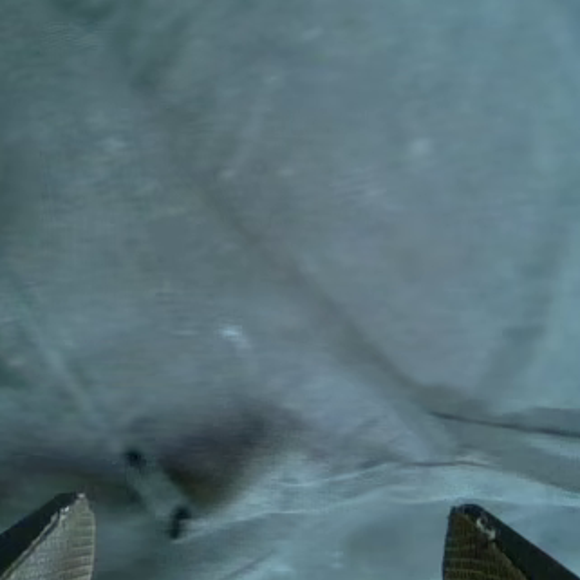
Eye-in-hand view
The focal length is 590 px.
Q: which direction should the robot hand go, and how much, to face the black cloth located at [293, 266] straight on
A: 0.6 cm to the right / 1.5 cm up
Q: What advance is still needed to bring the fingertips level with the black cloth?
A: 7.9 cm
